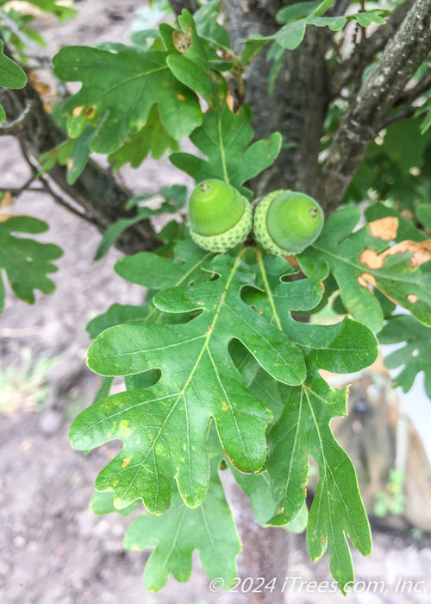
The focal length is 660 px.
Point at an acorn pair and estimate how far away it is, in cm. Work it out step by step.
Pixel: (237, 218)
Opposite edges: (189, 213), (321, 225)
Apparent span = sqrt((321 - 189)^2 + (225 - 213)^2) = 133 px
Physical span ≈ 4.3 cm
Distance from the camera = focal length * physical span / apparent span = 660 * 4.3 / 133 = 21.3 cm
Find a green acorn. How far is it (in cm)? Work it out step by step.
Pixel: (219, 216)
Opposite edges: (209, 180), (227, 250)
Apparent span = sqrt((227 - 209)^2 + (250 - 180)^2) = 72 px
Physical span ≈ 2.3 cm
Distance from the camera = focal length * physical span / apparent span = 660 * 2.3 / 72 = 21.1 cm
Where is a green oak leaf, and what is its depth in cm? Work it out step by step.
Pixel: (309, 418)
Opposite edges: (283, 260), (342, 588)
Apparent span = sqrt((342 - 283)^2 + (588 - 260)^2) = 333 px
Physical span ≈ 9.5 cm
Distance from the camera = focal length * physical span / apparent span = 660 * 9.5 / 333 = 18.8 cm
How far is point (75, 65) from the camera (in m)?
0.212
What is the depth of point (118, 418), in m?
0.184
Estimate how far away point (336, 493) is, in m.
0.179
